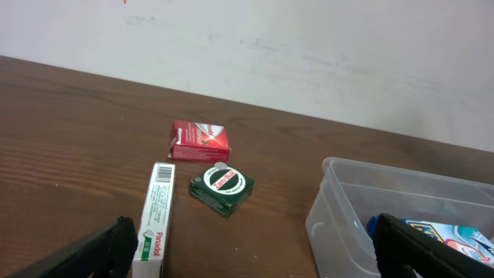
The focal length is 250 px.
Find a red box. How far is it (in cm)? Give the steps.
Pixel: (199, 139)
Endpoints: (172, 139), (228, 144)
Size in the image = sqrt((228 - 172)**2 + (144 - 139)**2) = 56 px
Physical size ~ 8.6 cm
Depth = focal length * physical size / size in the image = 250 * 8.6 / 56 = 38.4 cm
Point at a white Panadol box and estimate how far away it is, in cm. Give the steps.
Pixel: (155, 220)
Endpoints: (141, 218), (168, 223)
Size in the image = sqrt((168 - 141)**2 + (223 - 218)**2) = 27 px
Physical size ~ 2.5 cm
Depth = focal length * physical size / size in the image = 250 * 2.5 / 27 = 23.1 cm
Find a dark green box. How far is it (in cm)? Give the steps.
Pixel: (221, 188)
Endpoints: (203, 174), (242, 200)
Size in the image = sqrt((242 - 203)**2 + (200 - 174)**2) = 47 px
Physical size ~ 6.2 cm
Depth = focal length * physical size / size in the image = 250 * 6.2 / 47 = 33.0 cm
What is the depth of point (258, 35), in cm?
53.9
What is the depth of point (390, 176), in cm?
30.9
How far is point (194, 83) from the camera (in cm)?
58.6
